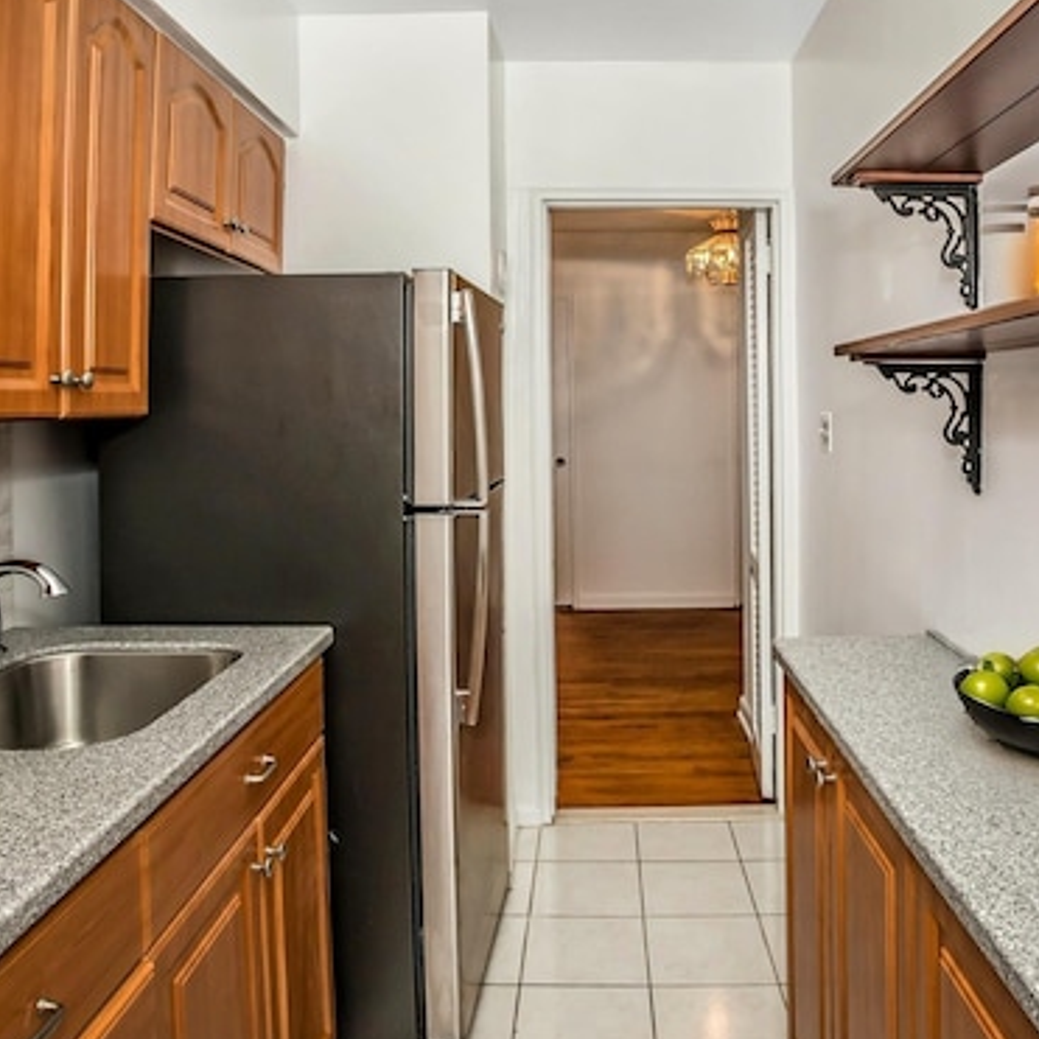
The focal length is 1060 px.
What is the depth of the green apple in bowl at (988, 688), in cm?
142.9
